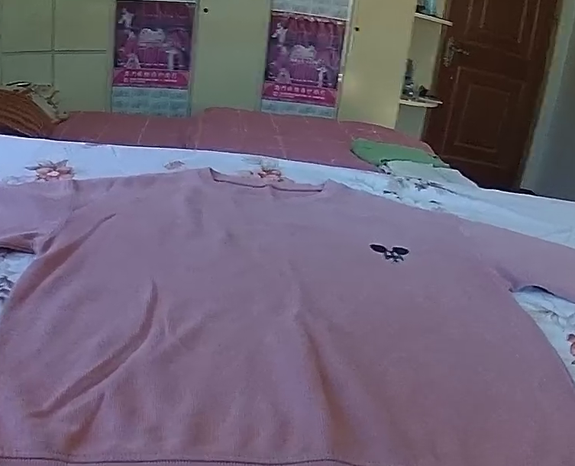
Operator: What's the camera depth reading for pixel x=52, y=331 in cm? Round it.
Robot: Roughly 41 centimeters from the viewpoint.
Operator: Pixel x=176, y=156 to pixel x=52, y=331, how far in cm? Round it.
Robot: Somewhere around 46 centimeters.
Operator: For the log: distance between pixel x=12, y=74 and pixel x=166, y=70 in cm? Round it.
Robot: About 77 centimeters apart.
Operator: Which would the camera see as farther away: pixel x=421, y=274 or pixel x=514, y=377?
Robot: It would be pixel x=421, y=274.
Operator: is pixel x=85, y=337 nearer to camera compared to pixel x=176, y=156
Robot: yep
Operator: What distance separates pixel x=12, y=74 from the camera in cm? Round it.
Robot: About 255 centimeters from the camera.
